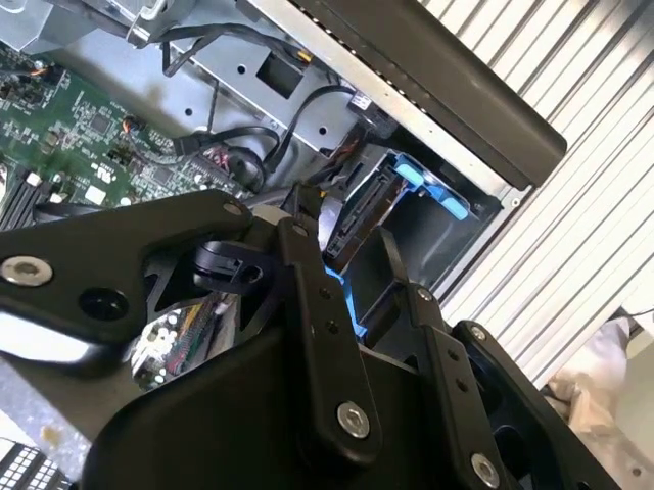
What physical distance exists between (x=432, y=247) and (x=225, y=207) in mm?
185

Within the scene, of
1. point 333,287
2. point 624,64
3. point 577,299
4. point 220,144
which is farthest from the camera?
point 577,299

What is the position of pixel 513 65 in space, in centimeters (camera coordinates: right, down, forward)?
(16.5, -15.7, 35.3)

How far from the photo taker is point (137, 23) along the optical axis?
17.8 cm

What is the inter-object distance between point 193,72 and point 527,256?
360 mm

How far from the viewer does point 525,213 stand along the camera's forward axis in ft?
1.304

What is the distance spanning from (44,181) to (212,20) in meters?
0.189

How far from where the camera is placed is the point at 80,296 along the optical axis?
0.208 ft

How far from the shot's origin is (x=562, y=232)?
0.408 meters

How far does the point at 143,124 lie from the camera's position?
1.037 ft

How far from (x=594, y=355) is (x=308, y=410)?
896 millimetres

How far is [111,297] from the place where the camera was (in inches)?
2.68

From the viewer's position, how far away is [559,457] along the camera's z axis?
0.081m

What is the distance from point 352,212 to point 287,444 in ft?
0.557

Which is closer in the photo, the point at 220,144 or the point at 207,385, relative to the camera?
the point at 207,385

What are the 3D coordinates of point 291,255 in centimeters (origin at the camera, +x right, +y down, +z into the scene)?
(-0.8, 0.3, 10.1)

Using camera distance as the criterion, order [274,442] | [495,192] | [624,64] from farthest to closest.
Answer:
[624,64] > [495,192] > [274,442]

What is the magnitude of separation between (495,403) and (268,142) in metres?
0.285

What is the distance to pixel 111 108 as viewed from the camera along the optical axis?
1.021 feet

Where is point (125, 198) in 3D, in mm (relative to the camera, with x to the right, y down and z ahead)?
(-163, -37, 328)

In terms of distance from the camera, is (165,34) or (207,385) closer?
(207,385)

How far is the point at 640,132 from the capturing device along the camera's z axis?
0.383 m

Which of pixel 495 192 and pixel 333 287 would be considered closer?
pixel 333 287
